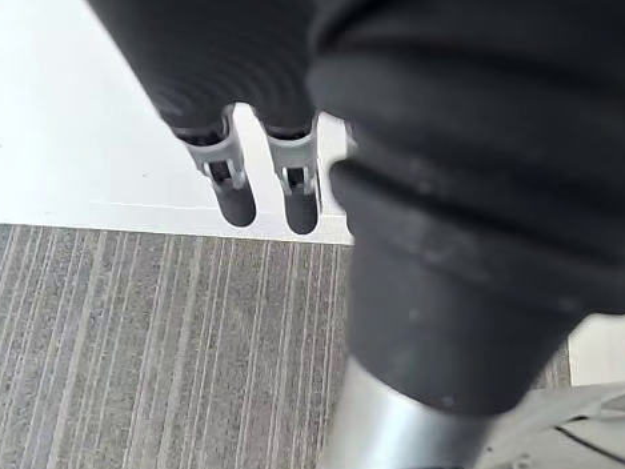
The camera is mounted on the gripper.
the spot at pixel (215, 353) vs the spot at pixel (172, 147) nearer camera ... The spot at pixel (172, 147)
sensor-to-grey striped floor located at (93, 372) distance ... 23.3 in
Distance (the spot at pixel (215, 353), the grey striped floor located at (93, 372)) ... 6.7 in
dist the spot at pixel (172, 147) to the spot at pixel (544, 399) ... 17.2 in
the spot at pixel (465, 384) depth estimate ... 2.4 in
